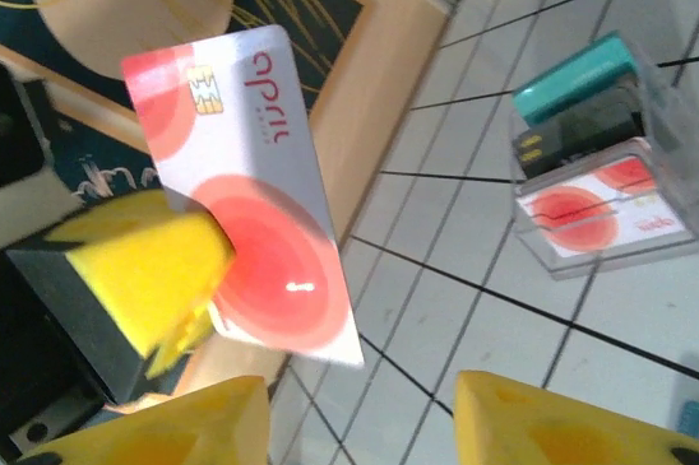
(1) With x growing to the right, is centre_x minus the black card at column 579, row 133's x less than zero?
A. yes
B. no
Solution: A. yes
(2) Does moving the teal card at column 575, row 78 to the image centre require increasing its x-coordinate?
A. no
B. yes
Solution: A. no
